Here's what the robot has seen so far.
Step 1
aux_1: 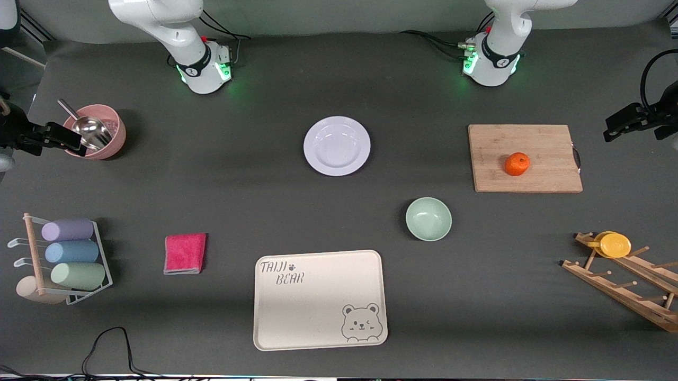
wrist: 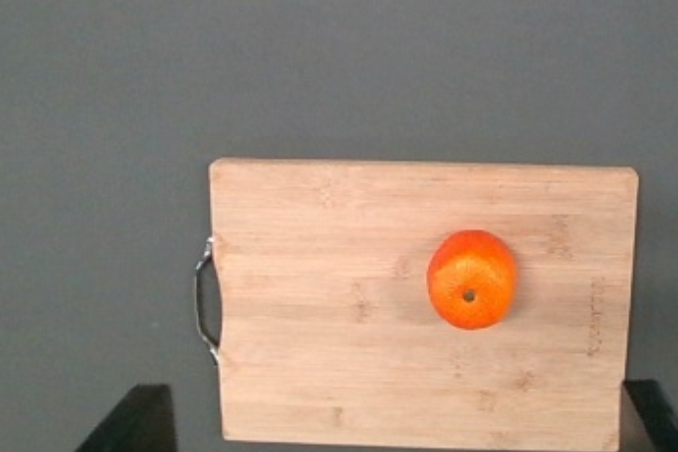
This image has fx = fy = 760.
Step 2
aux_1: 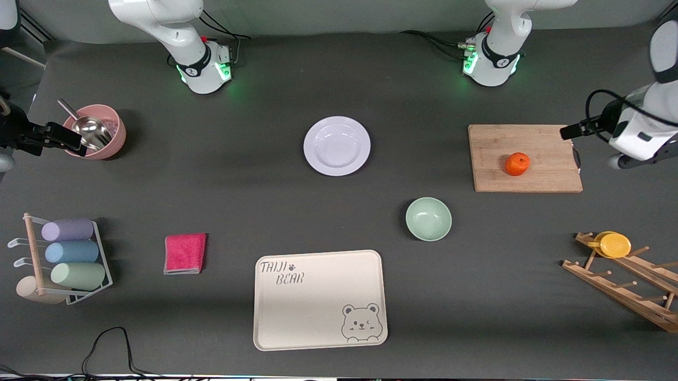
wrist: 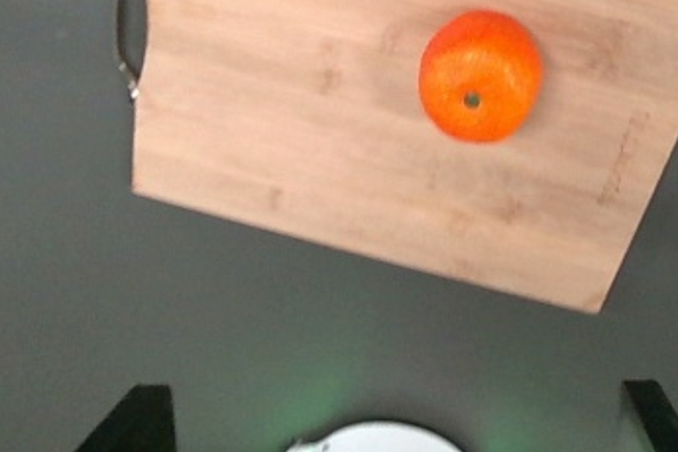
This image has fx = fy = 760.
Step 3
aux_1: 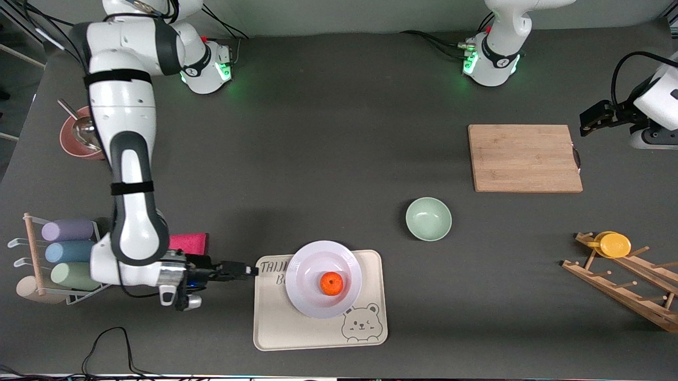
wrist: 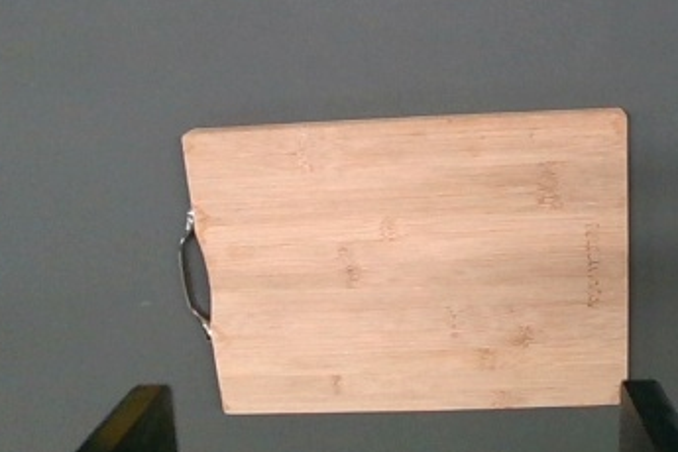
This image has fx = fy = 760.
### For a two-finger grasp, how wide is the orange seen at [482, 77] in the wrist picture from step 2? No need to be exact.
0.07 meters

